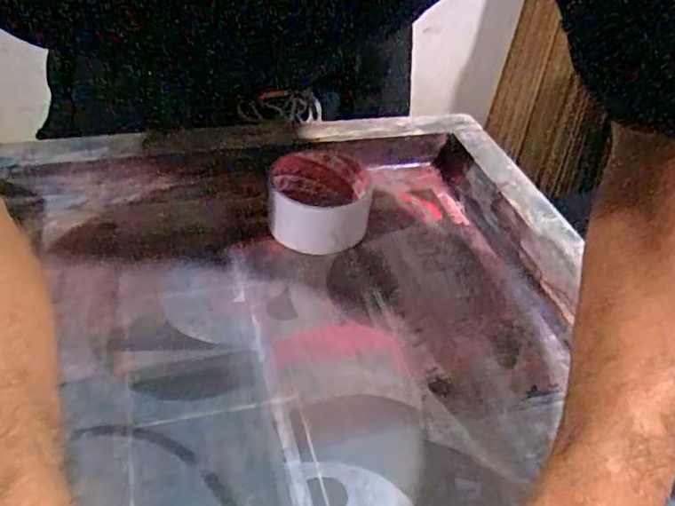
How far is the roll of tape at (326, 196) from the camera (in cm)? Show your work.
Opposite edges: (320, 149), (320, 255)
Real size: about 8.5 cm
Size in the image = 255 - 149 = 106 px
Focal length: about 590 px
Depth = focal length * real size / size in the image = 590 * 8.5 / 106 = 47.3 cm
